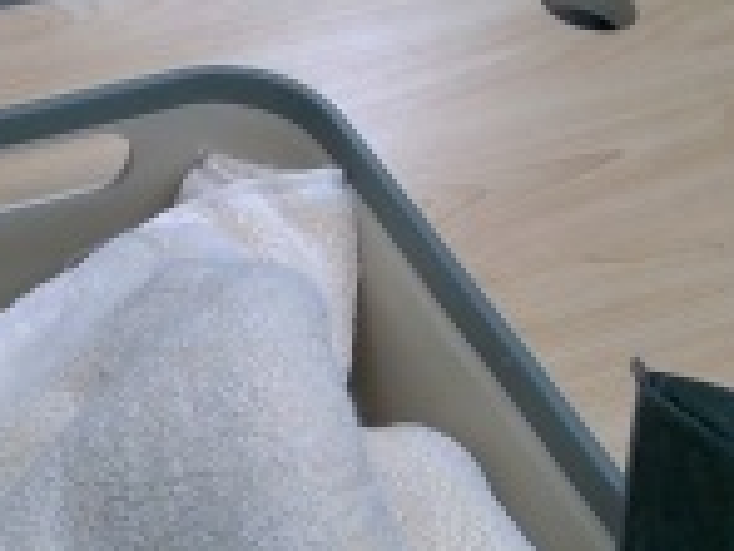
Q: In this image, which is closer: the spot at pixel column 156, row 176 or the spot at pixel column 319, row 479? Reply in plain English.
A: The spot at pixel column 319, row 479, by the look of it.
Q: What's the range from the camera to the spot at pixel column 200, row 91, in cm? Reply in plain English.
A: That's 33.7 centimeters.
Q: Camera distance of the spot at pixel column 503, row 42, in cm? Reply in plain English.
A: 54.5 centimeters, roughly.
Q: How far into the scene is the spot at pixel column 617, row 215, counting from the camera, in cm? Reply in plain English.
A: About 46.5 centimeters.
